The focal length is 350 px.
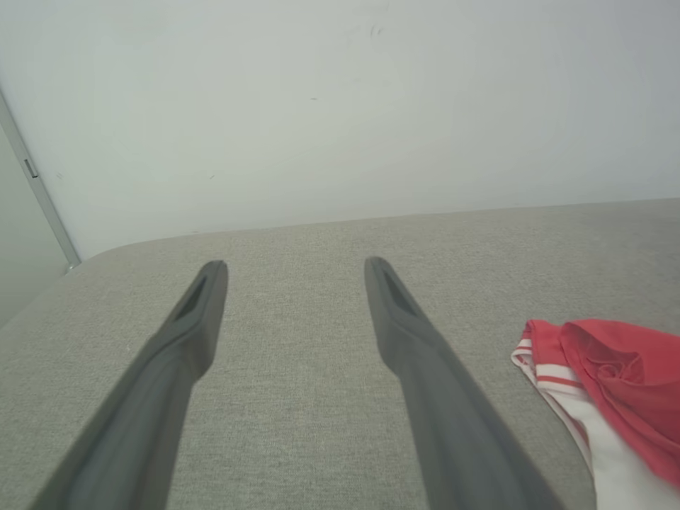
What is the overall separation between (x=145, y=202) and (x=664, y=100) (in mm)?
980

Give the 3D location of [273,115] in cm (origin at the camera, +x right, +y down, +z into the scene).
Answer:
(-11.9, -24.9, 60.2)

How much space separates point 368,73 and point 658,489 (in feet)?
1.940

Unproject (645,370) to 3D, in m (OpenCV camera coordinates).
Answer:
(0.174, 0.066, 0.206)

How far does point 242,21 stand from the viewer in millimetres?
532

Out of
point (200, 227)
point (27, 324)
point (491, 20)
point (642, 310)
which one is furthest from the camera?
point (200, 227)

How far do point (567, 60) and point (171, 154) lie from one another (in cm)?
71.0

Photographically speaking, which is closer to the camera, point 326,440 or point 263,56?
point 326,440

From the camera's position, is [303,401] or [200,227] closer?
[303,401]

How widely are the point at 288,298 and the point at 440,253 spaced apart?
0.581 feet

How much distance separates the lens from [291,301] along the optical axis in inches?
13.17

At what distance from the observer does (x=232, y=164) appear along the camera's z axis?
2.111ft

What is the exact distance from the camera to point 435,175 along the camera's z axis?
2.167 ft

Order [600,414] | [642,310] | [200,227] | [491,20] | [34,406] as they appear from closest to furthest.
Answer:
1. [600,414]
2. [34,406]
3. [642,310]
4. [491,20]
5. [200,227]

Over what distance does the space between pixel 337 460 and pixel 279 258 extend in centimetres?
25.1

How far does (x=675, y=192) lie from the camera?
69.1 cm

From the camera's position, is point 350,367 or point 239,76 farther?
point 239,76

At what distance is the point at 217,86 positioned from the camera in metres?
0.577

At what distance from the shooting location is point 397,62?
57.0 cm

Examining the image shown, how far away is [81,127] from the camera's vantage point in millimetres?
599

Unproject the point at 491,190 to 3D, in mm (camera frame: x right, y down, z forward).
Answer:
(285, -124, 677)

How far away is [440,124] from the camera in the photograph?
0.617 metres

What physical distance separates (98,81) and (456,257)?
65.6 centimetres
